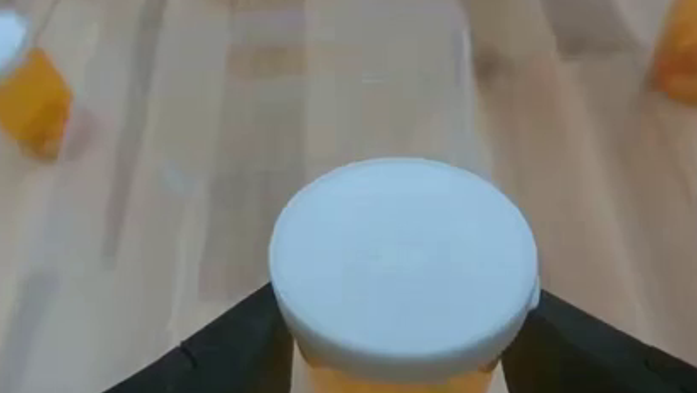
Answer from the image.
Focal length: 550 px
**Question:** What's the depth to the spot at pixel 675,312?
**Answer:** around 20.4 cm

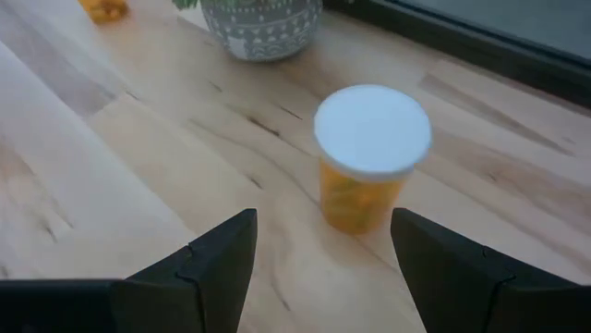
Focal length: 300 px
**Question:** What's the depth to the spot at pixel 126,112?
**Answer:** around 22.3 cm

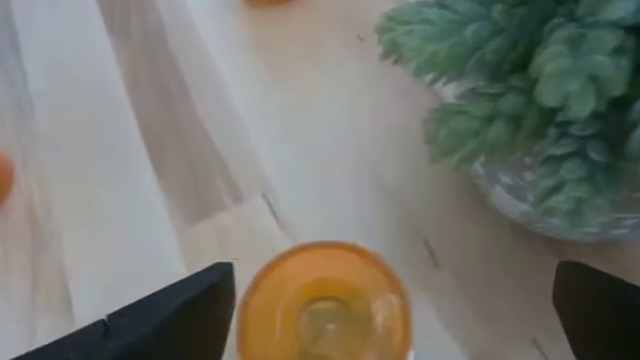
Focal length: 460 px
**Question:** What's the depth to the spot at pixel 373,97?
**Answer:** around 21.5 cm

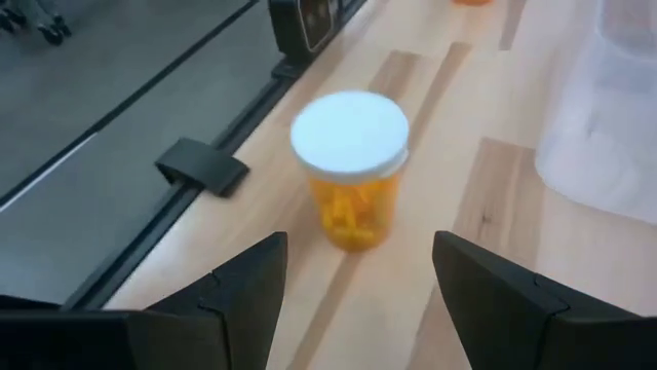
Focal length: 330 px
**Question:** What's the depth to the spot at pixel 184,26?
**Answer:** around 213.0 cm

